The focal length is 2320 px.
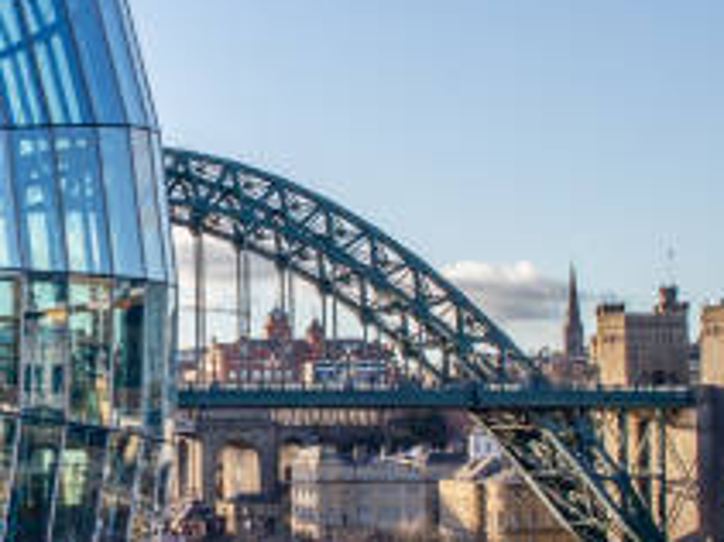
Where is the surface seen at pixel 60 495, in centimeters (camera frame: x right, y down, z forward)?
(-341, 255, 2618)

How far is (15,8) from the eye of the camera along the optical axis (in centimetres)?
2620

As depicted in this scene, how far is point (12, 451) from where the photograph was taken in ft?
83.2

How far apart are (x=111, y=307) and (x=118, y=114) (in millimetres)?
2249

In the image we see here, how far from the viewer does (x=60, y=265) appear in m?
26.3

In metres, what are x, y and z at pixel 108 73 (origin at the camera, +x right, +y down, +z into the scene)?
(-2.95, -2.30, 26.89)

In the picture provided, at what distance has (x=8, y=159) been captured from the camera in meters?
25.7

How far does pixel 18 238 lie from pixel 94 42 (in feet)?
8.59

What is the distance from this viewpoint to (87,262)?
87.3 ft

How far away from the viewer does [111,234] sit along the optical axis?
26996mm

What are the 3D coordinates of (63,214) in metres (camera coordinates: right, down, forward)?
(-3.40, -0.64, 26.36)

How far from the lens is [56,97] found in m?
26.3

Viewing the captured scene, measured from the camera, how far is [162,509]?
29131mm

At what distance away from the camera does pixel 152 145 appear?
1092 inches
